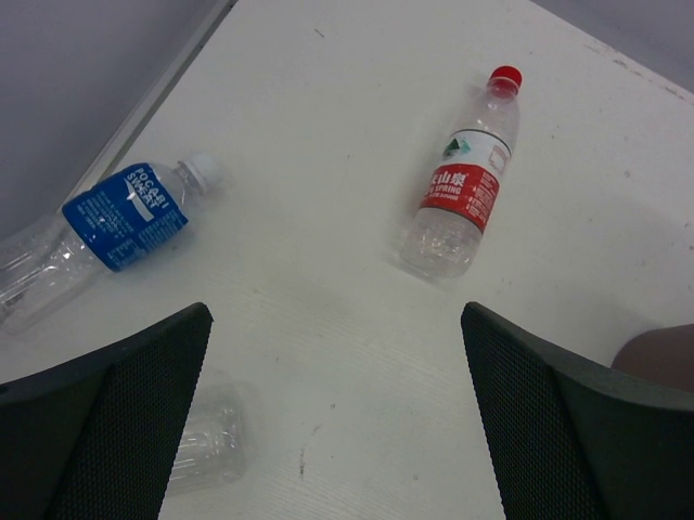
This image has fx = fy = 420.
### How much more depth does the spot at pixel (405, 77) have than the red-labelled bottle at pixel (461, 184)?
0.087 m.

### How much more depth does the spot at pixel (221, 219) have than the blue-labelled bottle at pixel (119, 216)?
0.076 m.

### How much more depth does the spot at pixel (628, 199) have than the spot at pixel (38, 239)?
0.137 m.

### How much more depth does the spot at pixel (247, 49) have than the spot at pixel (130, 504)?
0.331 m.

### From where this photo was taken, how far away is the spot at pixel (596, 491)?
0.071 m.

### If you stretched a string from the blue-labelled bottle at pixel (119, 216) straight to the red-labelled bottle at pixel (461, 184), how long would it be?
0.273 m.

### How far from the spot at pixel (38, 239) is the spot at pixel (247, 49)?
0.263 m.

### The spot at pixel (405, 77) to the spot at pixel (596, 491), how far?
0.452 m.

